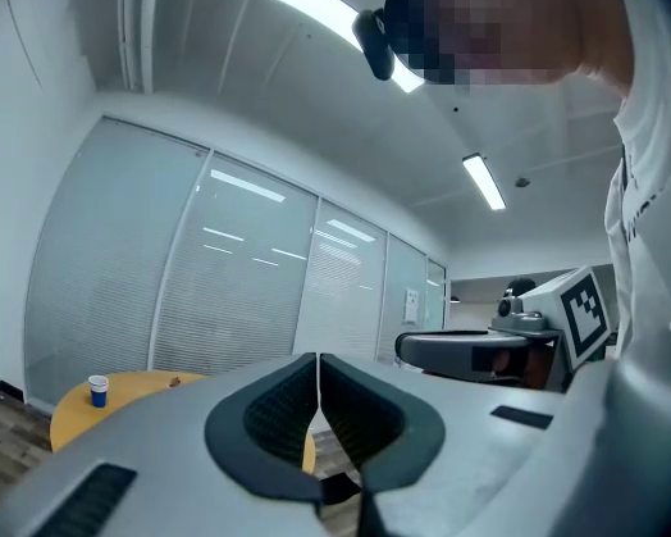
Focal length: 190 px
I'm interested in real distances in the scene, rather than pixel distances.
spatial distance the spot at pixel (277, 165) to the spot at pixel (185, 388): 2.0 meters
viewer distance to the spot at pixel (199, 140): 1.2 meters
the spot at pixel (182, 114) camera range: 1.1 meters
